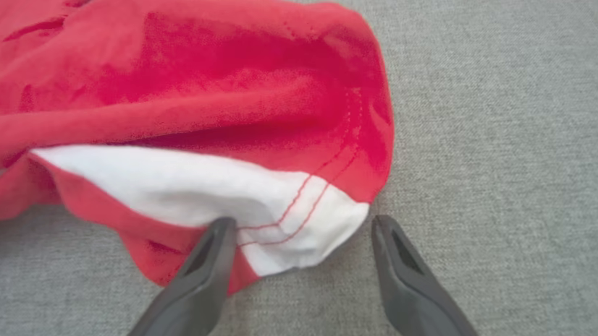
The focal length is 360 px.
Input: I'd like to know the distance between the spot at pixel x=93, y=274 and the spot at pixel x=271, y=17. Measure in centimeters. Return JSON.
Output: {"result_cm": 10.6}
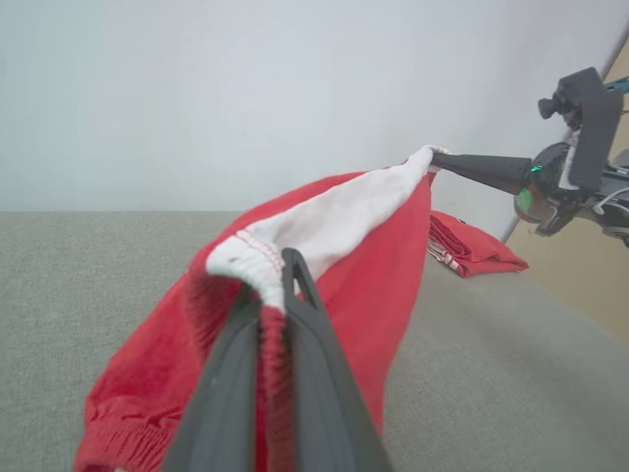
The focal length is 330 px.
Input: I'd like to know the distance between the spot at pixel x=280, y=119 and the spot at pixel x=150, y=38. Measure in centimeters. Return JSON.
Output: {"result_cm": 25.3}
